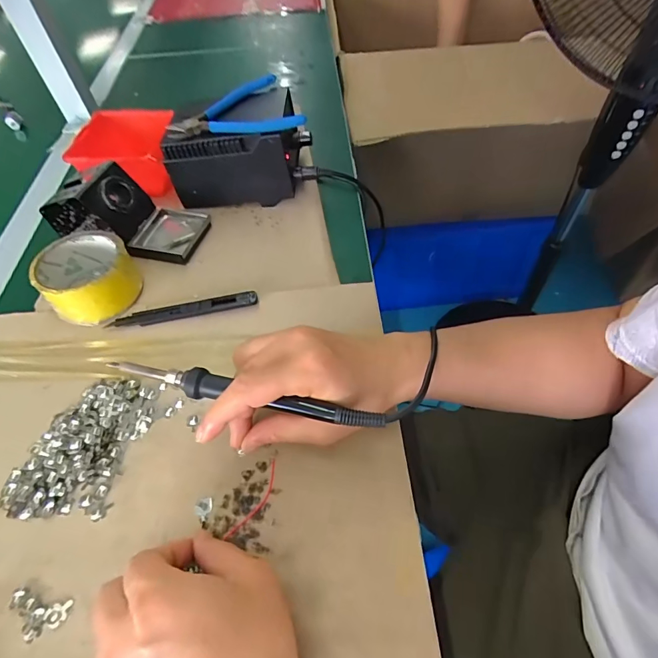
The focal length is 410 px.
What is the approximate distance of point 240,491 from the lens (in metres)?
0.307

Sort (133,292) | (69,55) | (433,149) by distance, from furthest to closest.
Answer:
(433,149) > (69,55) > (133,292)

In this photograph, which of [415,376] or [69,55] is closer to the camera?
[415,376]

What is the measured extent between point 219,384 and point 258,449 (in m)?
0.067

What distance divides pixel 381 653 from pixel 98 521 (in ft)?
0.697

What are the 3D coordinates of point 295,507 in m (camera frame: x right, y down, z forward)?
(-0.024, 0.130, 0.299)

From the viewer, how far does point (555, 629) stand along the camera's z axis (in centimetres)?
32.9

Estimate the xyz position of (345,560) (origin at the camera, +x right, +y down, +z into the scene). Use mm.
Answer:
(11, 155, 277)

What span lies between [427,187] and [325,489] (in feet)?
2.360

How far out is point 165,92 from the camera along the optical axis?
956 millimetres

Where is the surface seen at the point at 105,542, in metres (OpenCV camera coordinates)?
(-0.157, 0.150, 0.291)

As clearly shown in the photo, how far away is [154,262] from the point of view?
1.496 ft

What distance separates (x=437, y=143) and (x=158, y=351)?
1.975 feet

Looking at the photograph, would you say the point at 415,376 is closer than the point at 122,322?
Yes

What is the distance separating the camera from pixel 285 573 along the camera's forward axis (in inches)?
10.75

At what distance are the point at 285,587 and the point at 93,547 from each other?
13.9 cm

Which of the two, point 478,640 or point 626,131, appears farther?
point 626,131

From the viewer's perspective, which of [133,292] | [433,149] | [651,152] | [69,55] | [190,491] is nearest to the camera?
[190,491]

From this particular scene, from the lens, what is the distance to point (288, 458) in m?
0.320

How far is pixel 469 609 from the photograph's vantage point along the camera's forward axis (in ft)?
1.224

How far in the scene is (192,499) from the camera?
0.305 metres

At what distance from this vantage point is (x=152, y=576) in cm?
21.3

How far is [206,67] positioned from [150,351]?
769mm
